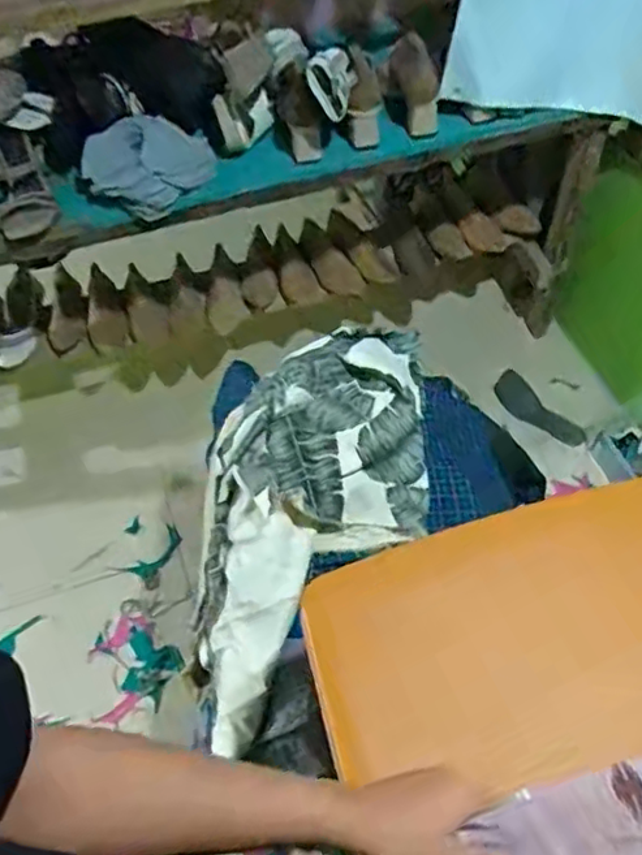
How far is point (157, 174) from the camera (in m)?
1.125
